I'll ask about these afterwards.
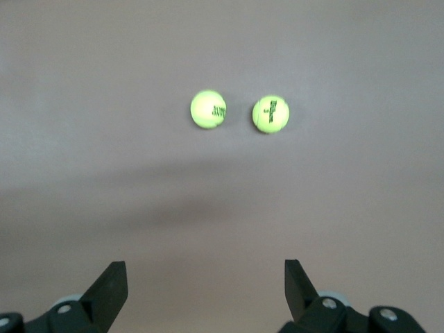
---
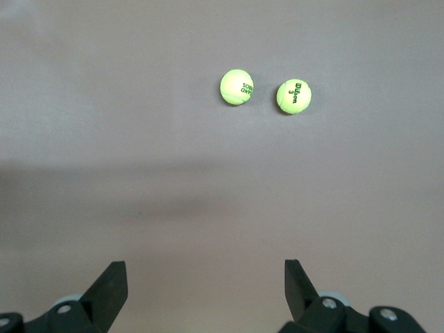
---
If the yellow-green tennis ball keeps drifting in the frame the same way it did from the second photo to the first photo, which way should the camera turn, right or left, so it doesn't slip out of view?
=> Left
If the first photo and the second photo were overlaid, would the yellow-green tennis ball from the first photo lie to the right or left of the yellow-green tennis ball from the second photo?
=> Left
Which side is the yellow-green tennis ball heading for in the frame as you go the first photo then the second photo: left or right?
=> Right
